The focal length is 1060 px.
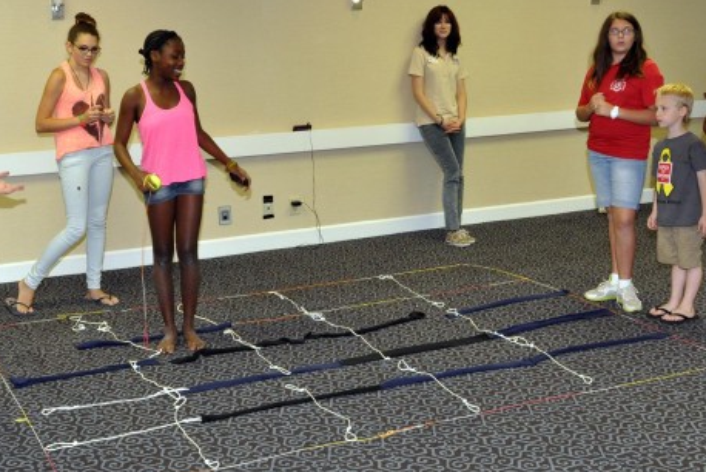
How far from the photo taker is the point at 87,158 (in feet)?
18.6

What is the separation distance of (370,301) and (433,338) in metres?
0.74

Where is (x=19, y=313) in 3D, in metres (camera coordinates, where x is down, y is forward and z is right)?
(0.42, 5.69, -1.79)

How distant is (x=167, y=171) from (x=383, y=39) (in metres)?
2.99

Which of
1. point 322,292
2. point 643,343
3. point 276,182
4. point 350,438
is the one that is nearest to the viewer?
point 350,438

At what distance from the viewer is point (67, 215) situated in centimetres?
598

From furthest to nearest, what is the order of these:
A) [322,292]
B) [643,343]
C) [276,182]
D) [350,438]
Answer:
[276,182], [322,292], [643,343], [350,438]

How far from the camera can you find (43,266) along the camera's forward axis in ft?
18.7

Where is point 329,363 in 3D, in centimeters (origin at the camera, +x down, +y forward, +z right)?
(57, 481, -11)

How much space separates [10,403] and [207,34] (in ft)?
10.2

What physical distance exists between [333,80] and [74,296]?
233 cm

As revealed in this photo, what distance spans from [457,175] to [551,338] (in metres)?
2.39

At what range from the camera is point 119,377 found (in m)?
4.69

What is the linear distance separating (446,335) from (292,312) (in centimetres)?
90

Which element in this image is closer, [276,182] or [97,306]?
[97,306]

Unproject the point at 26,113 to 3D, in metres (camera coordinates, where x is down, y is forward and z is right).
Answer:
(-0.74, 6.35, -1.96)

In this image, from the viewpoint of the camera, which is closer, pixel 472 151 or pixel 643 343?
pixel 643 343

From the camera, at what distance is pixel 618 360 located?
190 inches

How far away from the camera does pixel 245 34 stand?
22.5 ft

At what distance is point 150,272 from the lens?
21.8 feet

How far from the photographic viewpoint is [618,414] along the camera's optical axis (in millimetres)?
4210

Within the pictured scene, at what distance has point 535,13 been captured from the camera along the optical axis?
783 cm

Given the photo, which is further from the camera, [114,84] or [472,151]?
[472,151]
